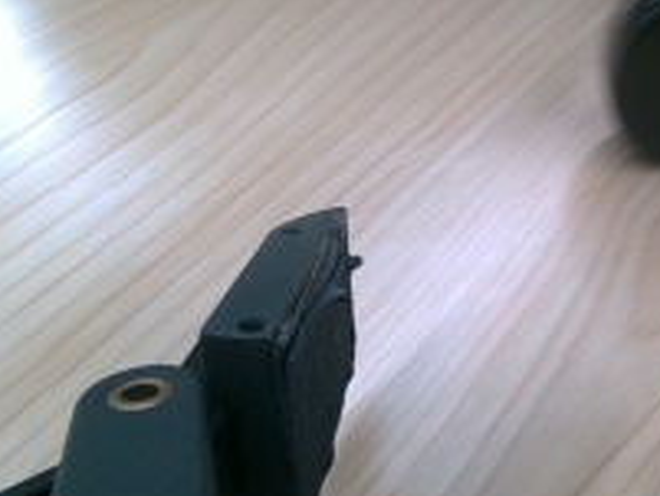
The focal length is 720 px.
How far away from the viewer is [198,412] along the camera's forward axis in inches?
2.56

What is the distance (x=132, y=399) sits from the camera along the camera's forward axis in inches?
2.73

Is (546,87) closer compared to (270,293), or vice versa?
(270,293)

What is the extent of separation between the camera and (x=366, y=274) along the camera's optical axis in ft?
0.45

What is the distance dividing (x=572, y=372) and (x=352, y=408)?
0.127 ft

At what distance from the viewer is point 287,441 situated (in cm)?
7.3

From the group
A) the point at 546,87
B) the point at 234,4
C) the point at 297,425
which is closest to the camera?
the point at 297,425

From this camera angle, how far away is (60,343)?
0.444ft

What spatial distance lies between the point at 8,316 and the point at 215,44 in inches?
3.04

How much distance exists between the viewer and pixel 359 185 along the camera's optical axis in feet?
0.49

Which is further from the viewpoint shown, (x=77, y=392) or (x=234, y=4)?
(x=234, y=4)

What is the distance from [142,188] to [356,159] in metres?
0.04

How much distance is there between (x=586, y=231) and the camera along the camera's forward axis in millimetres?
135

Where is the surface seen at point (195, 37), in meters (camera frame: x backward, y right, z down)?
(-0.179, -0.031, -0.050)

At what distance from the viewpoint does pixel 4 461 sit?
124 millimetres

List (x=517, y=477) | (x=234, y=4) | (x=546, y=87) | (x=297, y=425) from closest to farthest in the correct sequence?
(x=297, y=425)
(x=517, y=477)
(x=546, y=87)
(x=234, y=4)

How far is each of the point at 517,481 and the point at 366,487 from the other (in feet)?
0.08

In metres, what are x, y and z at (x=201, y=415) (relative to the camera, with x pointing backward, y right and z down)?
(-0.065, -0.011, 0.015)

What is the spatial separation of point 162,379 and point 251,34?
0.410 ft

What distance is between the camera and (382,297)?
132 mm

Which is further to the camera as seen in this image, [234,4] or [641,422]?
[234,4]

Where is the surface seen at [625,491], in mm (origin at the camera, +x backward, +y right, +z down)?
(-107, 47, 39)
